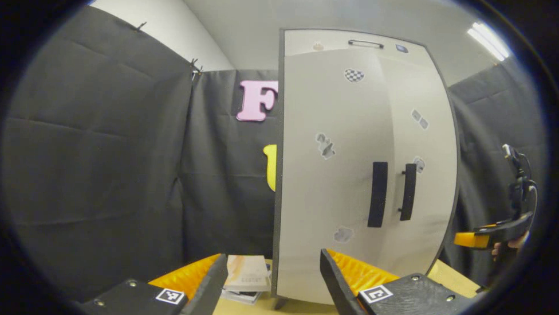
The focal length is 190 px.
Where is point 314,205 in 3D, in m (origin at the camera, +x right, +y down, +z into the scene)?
(0.089, 0.136, 0.444)

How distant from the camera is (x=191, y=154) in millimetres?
1028

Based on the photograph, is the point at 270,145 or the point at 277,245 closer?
the point at 277,245

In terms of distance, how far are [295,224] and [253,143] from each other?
0.70 metres

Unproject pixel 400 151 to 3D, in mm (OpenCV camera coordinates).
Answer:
(318, -21, 407)

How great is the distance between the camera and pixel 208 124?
107.2cm

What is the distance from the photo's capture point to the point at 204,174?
100.9cm

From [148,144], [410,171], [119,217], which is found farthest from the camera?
[148,144]

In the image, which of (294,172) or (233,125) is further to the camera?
(233,125)

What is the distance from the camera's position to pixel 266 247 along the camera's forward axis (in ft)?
3.32

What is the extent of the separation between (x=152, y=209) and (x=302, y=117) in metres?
0.90

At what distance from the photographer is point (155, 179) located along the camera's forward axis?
82.6 centimetres

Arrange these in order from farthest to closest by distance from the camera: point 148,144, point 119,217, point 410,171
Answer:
point 148,144 > point 119,217 > point 410,171

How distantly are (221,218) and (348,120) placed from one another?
93.2 centimetres

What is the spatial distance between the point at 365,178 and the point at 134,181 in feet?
3.18

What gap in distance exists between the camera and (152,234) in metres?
0.72

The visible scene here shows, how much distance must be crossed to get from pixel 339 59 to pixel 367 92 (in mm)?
142

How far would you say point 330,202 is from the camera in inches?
16.89

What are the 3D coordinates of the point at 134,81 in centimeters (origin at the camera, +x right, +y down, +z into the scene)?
(-78.2, -48.9, 68.2)

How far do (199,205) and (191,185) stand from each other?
0.15 metres

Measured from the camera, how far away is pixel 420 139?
0.40 m

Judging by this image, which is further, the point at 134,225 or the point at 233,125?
the point at 233,125

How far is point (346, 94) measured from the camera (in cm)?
43.7
